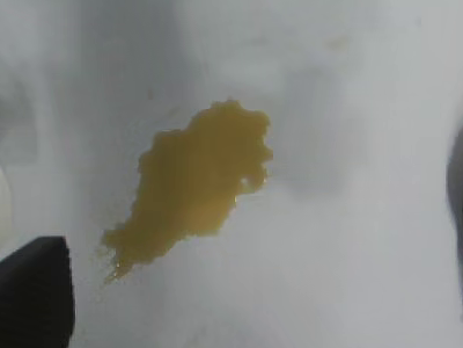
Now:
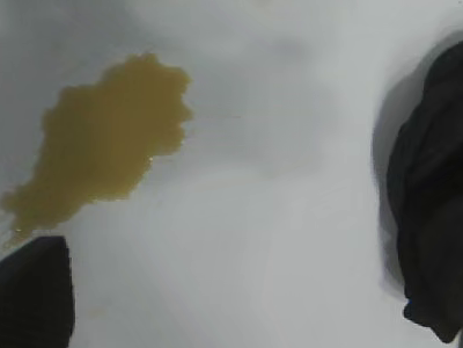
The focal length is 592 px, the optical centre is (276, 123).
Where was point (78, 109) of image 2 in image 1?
[170, 153]
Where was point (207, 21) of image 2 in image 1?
[285, 69]
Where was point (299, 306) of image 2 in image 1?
[381, 339]
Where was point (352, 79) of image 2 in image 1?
[424, 118]
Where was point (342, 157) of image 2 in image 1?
[417, 193]
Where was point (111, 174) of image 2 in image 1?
[200, 212]
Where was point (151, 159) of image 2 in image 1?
[236, 198]
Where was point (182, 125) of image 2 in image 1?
[263, 165]
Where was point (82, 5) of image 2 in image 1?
[172, 59]
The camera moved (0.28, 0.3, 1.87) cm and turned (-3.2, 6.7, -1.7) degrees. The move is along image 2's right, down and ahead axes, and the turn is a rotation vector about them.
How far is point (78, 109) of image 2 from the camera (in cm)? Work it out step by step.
Same point in image 1: (170, 153)
Lens distortion: small
Corrected for the turn = (170, 153) rotated by (3.2, -6.7, 1.7) degrees = (96, 116)
Disparity in x = 96 - 78 = 18 px
Pixels from centre = 96 - 276 = -180 px
Depth = (focal length * move right - pixels from centre * move ahead) / disparity = (592 * 0.28 - (-180) * 1.87) / 18 = (165.76 - (-336.6)) / 18 = 502.36 / 18 = 27.9 cm
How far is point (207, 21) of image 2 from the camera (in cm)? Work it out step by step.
Same point in image 1: (285, 69)
Lens distortion: small
Corrected for the turn = (285, 69) rotated by (3.2, -6.7, 1.7) degrees = (218, 34)
Disparity in y = 34 - 21 = 13 px
Pixels from centre = 34 - 123 = -89 px
Depth = (focal length * move down - pixels from centre * move ahead) / disparity = (592 * 0.3 - (-89) * 1.87) / 13 = (177.6 - (-166.43)) / 13 = 344.03 / 13 = 26.5 cm
